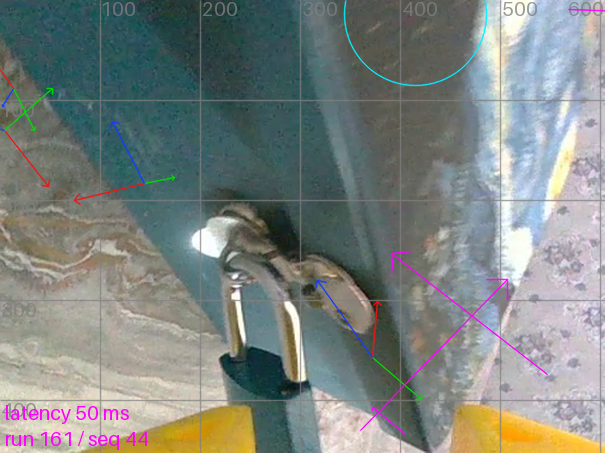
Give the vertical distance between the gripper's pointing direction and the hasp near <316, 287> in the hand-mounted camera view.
I'd say 0.019 meters up.

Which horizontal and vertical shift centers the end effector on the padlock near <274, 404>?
That's 0.013 meters left and 0.001 meters up.

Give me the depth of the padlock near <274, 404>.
It's 0.098 meters away.

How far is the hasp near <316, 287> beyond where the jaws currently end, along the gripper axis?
0.016 meters or so.

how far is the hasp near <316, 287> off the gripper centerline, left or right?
0.005 meters left, approximately.

